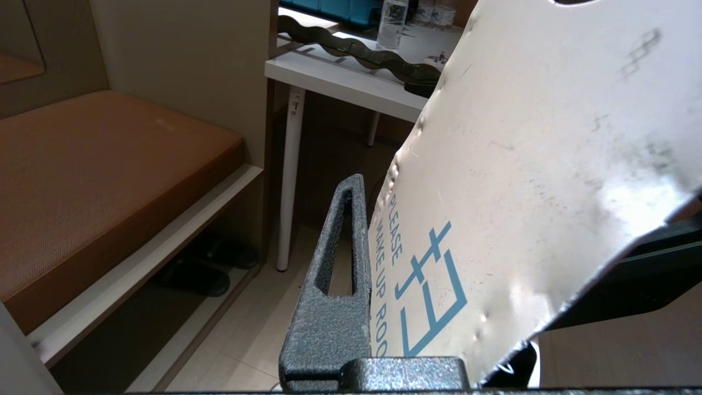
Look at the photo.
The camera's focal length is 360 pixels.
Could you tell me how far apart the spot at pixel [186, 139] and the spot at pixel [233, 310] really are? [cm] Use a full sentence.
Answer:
The estimated distance from the spot at pixel [233, 310] to the spot at pixel [186, 139] is 53.6 centimetres.
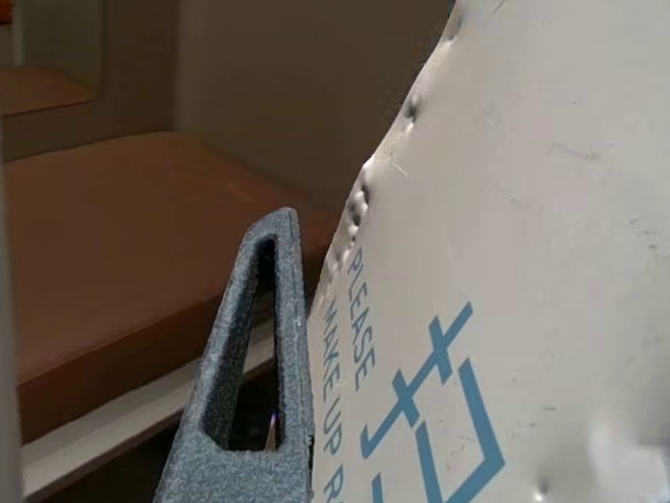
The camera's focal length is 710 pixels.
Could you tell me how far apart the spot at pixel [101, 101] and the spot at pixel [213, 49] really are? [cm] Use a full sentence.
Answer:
The estimated distance from the spot at pixel [213, 49] to the spot at pixel [101, 101] is 20.1 centimetres.
